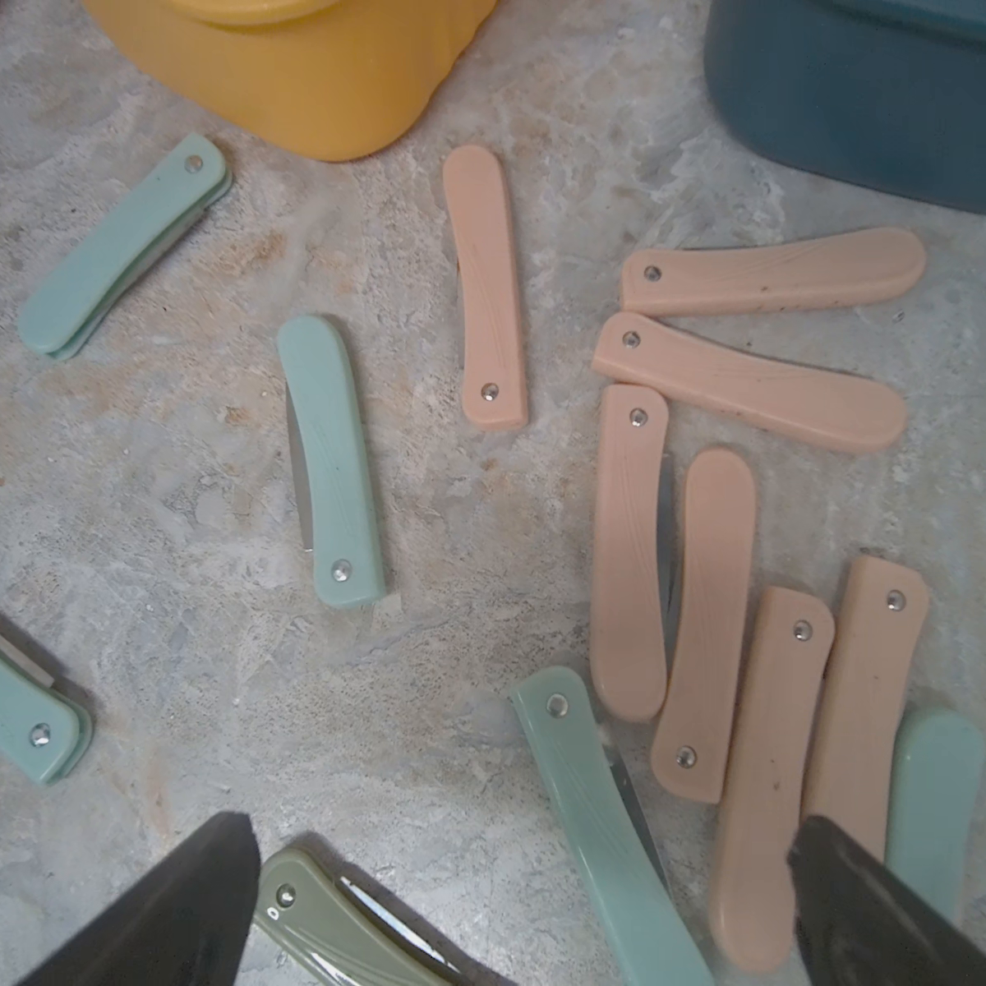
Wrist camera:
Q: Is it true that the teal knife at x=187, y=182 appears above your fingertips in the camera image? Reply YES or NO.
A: YES
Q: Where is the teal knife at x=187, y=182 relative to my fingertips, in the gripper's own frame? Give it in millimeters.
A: left 130 millimeters, up 101 millimeters, forward 182 millimeters
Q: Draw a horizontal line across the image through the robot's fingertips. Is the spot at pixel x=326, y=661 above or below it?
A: above
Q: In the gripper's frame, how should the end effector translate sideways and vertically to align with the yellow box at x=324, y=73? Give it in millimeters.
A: left 63 millimeters, up 127 millimeters
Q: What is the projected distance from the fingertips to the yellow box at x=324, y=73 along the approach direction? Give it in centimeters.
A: 15.0 centimeters
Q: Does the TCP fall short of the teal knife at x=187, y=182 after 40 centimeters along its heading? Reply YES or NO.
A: NO
